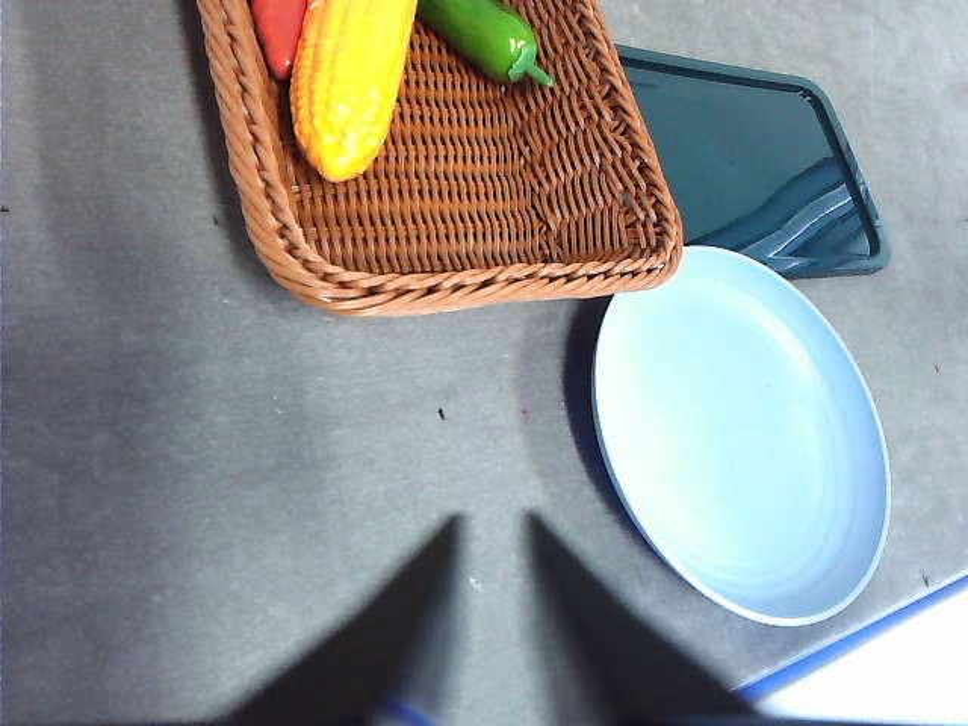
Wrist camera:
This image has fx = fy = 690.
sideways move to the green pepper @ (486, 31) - 0.6cm to the left
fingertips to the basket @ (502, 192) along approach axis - 26.3cm
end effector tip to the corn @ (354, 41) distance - 23.6cm
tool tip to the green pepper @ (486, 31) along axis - 27.8cm
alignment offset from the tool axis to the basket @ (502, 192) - 0.3cm to the right, then 2.9cm up
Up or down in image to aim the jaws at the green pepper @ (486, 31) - up
